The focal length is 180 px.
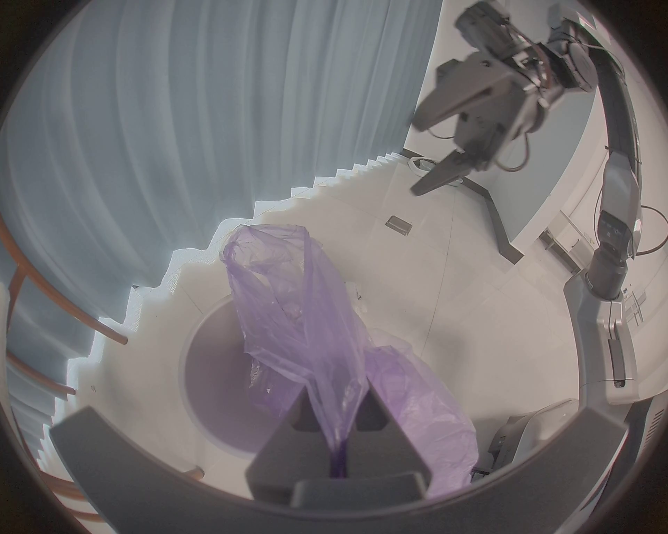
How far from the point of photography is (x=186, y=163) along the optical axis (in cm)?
35.7

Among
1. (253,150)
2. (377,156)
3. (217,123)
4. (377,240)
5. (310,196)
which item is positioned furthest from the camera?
(377,156)

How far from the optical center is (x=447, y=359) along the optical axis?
0.45 meters

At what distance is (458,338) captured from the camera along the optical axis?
1.625 ft

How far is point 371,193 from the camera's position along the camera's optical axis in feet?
3.32

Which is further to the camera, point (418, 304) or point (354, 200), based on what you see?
point (354, 200)

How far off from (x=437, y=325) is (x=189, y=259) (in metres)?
0.88

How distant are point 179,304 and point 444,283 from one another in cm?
92.8

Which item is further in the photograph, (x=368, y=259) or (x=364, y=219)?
(x=364, y=219)

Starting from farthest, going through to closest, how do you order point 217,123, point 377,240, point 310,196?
point 310,196
point 377,240
point 217,123

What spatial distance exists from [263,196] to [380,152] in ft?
3.85

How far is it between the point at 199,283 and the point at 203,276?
2.8 centimetres

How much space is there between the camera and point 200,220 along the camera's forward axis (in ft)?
1.56

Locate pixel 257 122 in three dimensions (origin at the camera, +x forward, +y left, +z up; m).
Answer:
(0.480, 0.259, 0.491)

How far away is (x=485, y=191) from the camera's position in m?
1.46

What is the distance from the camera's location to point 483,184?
1.45 metres

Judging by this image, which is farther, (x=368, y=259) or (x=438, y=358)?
(x=368, y=259)

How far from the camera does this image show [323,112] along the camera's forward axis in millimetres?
637

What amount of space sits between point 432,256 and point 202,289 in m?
0.89

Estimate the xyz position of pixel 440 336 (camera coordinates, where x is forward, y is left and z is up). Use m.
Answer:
(0.496, -0.337, -0.216)

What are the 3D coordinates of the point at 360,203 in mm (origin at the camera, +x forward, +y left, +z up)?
(914, -142, 335)

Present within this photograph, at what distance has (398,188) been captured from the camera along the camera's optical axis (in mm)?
1121

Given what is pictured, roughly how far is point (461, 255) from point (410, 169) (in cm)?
107.1
